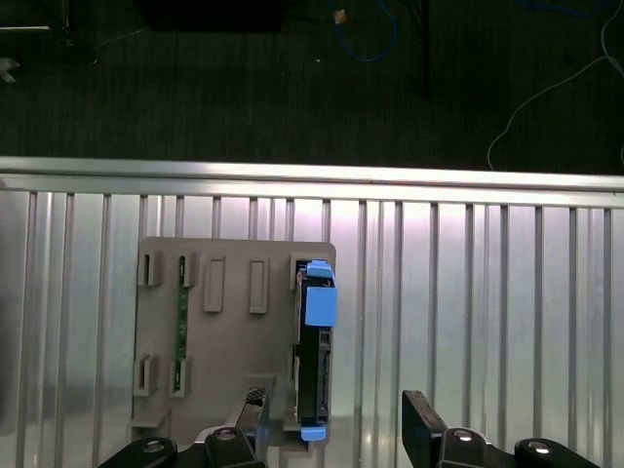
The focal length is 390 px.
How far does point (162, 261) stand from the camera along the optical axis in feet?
1.306

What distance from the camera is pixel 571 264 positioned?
1.407 feet

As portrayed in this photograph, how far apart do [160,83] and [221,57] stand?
0.698 feet

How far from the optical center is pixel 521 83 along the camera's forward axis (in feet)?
4.186

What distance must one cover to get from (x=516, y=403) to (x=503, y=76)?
1190 mm

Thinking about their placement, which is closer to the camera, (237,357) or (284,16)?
(237,357)

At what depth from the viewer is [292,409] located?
1.307 ft

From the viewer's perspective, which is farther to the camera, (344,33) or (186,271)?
(344,33)

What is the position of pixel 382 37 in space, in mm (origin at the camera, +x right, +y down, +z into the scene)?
(230, -658, 1253)

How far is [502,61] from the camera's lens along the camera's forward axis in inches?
50.21

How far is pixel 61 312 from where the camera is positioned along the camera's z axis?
0.408 meters

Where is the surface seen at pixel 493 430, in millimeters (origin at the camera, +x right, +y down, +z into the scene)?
(200, 211, 420)

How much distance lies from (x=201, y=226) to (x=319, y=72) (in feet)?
3.237

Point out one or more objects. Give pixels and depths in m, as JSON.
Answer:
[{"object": "grey holder", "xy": [225, 341], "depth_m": 0.405}, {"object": "disk", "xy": [314, 362], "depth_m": 0.263}]

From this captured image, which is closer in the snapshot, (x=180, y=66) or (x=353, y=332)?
(x=353, y=332)

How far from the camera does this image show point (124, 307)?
1.344ft

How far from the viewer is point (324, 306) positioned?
261 mm

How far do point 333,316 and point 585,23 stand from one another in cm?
158.5
